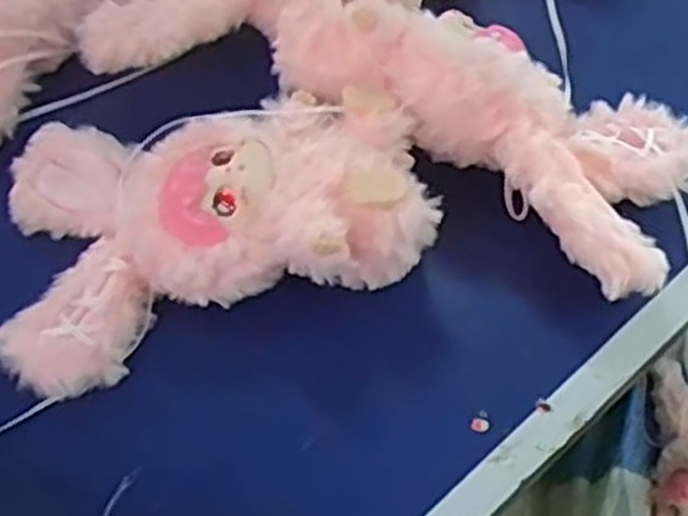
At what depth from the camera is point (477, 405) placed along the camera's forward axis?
1.304 ft

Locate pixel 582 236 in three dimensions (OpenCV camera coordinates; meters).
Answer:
(0.109, -0.010, 0.391)

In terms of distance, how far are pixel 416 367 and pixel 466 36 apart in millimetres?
163

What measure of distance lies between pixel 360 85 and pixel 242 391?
16.2cm

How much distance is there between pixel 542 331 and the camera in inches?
16.31

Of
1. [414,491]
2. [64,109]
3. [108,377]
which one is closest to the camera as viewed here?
[414,491]

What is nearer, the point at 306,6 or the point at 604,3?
the point at 306,6

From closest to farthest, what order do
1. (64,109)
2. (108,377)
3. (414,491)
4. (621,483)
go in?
(414,491) < (108,377) < (64,109) < (621,483)

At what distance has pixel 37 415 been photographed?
0.412 m

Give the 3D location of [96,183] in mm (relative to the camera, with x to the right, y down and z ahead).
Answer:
(-127, -38, 451)

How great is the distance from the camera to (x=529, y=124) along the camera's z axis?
0.413 metres

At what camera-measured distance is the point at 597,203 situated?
0.406m

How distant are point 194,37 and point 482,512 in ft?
0.969

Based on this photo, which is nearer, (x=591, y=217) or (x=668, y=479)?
(x=591, y=217)

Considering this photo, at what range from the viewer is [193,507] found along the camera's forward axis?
0.387 metres

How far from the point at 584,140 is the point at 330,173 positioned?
135 millimetres

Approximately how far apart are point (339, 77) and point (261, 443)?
7.27 inches

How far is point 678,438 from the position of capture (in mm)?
807

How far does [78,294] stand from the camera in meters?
0.422

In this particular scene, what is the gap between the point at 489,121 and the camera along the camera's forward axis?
0.417 metres

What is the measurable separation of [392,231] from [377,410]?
3.31 inches

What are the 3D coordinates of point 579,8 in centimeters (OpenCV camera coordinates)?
(14.6, -15.4, 52.6)
